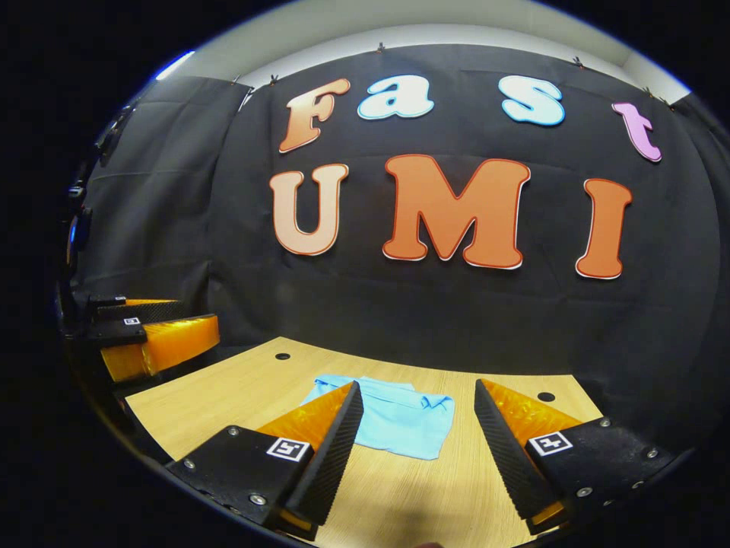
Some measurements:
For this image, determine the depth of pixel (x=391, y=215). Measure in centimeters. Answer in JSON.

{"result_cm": 61.1}

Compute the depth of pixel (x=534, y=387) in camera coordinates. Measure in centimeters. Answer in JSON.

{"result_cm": 48.0}

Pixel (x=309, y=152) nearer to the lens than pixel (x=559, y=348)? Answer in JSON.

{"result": false}

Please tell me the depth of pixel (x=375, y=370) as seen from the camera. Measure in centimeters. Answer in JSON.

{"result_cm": 68.1}

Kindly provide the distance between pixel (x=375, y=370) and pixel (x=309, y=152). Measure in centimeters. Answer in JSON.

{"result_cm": 79.0}

